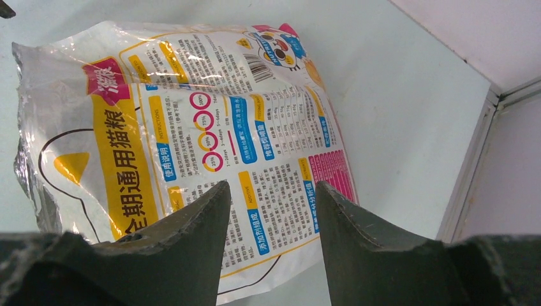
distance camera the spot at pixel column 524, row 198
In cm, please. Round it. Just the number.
44

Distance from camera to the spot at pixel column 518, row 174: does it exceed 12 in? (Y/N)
Y.

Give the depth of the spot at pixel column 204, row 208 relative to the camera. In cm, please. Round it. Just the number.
10

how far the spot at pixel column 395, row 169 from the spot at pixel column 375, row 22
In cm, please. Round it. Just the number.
30

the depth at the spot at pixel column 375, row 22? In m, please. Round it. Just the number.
0.54

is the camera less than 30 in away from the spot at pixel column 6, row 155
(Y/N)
Y.

